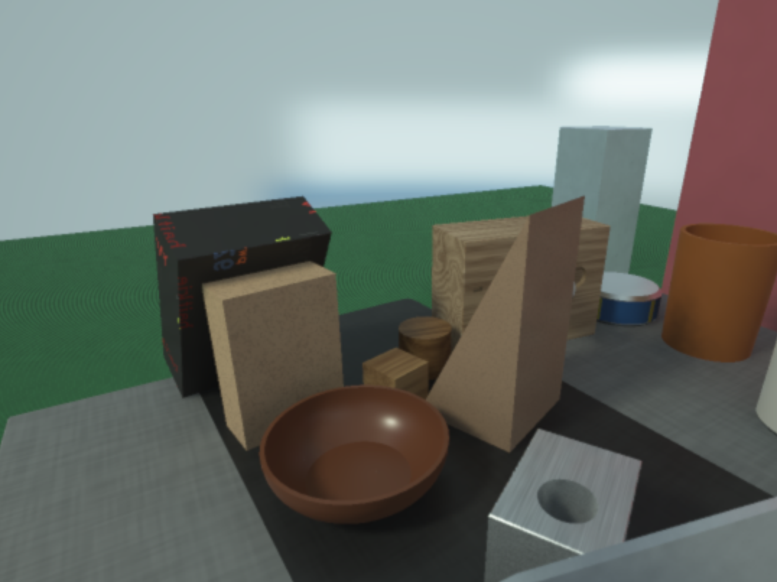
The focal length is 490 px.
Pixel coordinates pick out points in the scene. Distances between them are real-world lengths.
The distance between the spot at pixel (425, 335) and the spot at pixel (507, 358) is 11.2 cm.
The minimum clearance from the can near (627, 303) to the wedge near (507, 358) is 16.2 cm.
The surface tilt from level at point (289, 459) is 44°.
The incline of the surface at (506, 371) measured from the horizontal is 90°.
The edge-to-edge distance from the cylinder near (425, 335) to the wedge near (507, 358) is 1.5 cm.
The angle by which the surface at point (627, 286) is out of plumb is 90°.
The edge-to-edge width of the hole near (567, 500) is 2.5 cm.
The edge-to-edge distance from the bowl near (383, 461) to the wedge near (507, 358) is 2.3 cm.
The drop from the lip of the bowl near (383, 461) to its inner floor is 3.0 cm.
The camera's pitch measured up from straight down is 69°.
